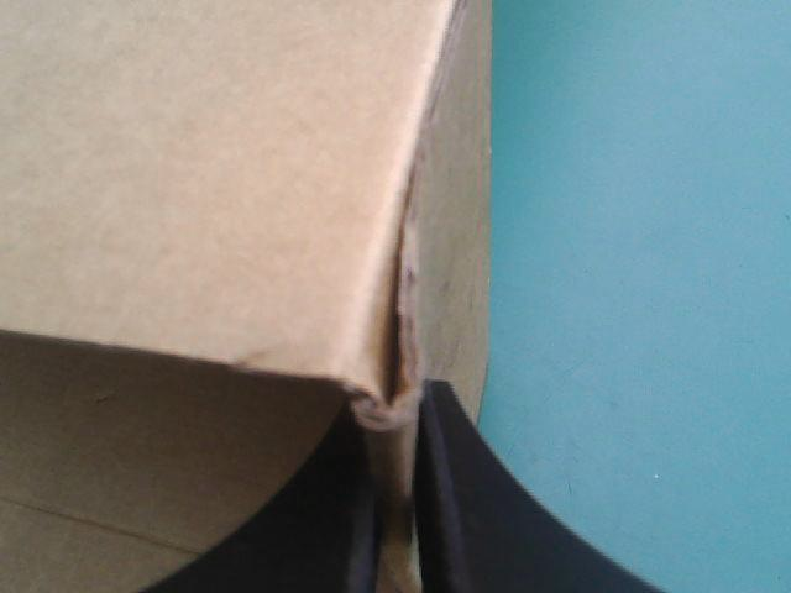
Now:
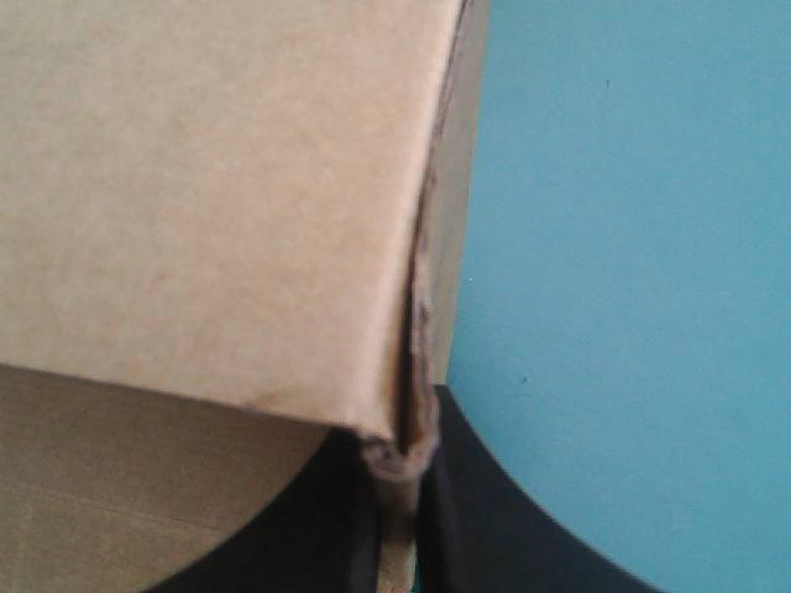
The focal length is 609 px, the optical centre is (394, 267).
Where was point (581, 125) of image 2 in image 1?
[785, 247]
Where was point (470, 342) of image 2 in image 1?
[679, 551]
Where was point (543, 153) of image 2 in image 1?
[740, 282]
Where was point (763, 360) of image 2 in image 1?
out of view
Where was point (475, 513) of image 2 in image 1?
on the gripper
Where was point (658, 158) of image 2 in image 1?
out of view
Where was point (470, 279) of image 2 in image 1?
[665, 453]
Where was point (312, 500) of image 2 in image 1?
on the gripper
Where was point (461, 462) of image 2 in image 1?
on the gripper
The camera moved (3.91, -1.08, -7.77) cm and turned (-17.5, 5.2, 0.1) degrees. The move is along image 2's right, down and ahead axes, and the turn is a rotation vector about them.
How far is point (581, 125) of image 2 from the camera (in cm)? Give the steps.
In image 1: (785, 247)
Lens distortion: small
Corrected for the turn = (785, 247) rotated by (17.5, -5.2, -0.1) degrees = (730, 58)
Shift in x = 730 - 581 = 149 px
Pixels from centre = 730 - 394 = 336 px
Depth = (focal length * move right - pixels from centre * move ahead) / shift = (609 * 3.91 - 336 * (-7.77)) / 149 = (2381.19 - (-2610.72)) / 149 = 4991.91 / 149 = 33.5 cm
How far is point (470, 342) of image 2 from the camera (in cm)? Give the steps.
In image 1: (679, 551)
Lens distortion: small
Corrected for the turn = (679, 551) rotated by (17.5, -5.2, -0.1) degrees = (594, 341)
Shift in x = 594 - 470 = 124 px
Pixels from centre = 594 - 394 = 200 px
Depth = (focal length * move right - pixels from centre * move ahead) / shift = (609 * 3.91 - 200 * (-7.77)) / 124 = (2381.19 - (-1554)) / 124 = 3935.19 / 124 = 31.7 cm
